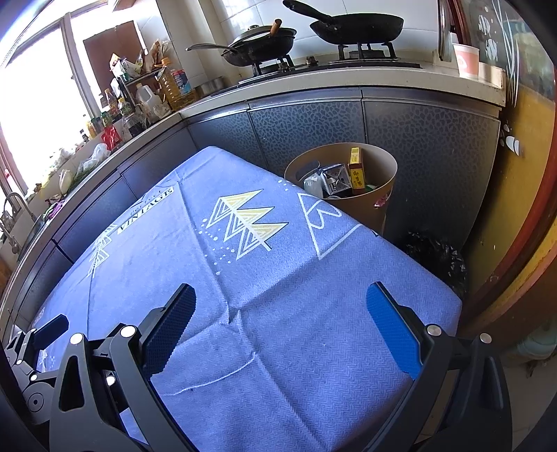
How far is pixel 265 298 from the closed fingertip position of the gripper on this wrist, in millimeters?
77

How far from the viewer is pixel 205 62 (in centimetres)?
98.7

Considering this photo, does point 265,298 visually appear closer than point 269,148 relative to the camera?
Yes

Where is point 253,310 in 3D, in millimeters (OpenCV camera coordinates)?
(-26, 80, 193)

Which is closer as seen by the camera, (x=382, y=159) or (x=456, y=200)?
(x=382, y=159)

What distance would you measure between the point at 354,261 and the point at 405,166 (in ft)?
1.455

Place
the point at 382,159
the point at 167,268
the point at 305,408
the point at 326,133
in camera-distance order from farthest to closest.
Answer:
the point at 326,133 → the point at 382,159 → the point at 167,268 → the point at 305,408

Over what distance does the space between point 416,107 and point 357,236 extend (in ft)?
1.331

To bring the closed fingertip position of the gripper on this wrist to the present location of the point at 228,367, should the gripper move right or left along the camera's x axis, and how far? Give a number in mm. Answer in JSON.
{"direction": "left", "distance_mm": 48}

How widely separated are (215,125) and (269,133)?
267mm

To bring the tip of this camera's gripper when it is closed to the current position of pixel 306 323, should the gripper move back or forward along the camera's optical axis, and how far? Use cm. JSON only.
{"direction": "forward", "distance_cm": 4.3}

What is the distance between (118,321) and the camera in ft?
0.710

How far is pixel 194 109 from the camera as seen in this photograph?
2.434 feet

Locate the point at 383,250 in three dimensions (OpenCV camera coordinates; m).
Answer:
(0.101, 0.023, 0.191)

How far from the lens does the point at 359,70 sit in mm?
369

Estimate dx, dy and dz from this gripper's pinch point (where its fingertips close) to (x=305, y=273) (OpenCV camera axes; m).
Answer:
(0.023, 0.008, 0.074)

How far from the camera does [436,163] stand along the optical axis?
1.403 ft

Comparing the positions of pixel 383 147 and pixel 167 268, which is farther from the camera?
pixel 383 147

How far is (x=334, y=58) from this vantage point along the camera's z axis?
0.746m

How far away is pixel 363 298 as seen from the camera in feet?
0.563

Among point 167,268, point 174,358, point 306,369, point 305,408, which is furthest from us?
point 167,268

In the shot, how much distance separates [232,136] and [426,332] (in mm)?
842

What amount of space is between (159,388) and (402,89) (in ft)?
2.180

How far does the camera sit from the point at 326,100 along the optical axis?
485mm

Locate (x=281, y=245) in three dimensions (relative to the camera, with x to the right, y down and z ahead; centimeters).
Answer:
(0.1, 2.0, 23.6)

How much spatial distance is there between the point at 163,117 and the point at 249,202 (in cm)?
102.9

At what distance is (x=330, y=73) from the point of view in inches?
16.05
